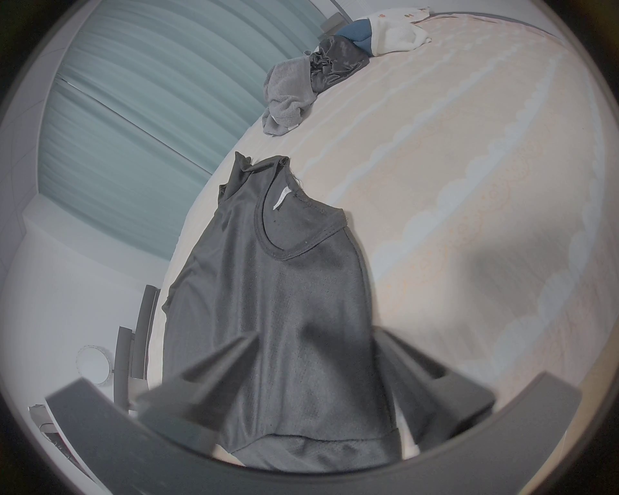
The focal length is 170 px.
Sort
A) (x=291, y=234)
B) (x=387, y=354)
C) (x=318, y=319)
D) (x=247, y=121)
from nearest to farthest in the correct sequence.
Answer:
(x=387, y=354)
(x=318, y=319)
(x=291, y=234)
(x=247, y=121)

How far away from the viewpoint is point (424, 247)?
82 mm

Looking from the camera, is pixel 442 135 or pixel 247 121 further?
pixel 247 121

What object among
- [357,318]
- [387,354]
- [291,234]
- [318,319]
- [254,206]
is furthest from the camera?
[254,206]

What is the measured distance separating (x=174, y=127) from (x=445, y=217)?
182.1 cm

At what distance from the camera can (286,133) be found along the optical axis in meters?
0.321

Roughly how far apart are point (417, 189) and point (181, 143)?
1805mm

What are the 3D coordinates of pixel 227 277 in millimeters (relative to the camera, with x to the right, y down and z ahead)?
(-112, 42, 215)

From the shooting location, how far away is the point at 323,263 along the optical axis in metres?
0.127

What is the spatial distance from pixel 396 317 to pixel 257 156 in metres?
0.436

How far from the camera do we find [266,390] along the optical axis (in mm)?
103

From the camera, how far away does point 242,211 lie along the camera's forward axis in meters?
0.267

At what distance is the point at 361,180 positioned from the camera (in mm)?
132

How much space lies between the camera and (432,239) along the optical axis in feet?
0.263

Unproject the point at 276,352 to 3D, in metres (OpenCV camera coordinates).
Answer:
(-0.027, 0.088, 0.125)

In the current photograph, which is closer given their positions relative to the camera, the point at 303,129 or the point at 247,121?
the point at 303,129

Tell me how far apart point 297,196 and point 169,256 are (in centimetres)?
280.3

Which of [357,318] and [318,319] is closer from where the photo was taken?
[357,318]

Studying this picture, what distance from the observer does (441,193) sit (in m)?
0.084

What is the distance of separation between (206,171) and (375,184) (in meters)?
1.777

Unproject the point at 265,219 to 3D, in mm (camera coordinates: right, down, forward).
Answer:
(-54, -34, 203)

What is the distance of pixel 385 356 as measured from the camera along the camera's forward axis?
7.5 cm

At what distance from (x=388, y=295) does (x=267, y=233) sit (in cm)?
14.3
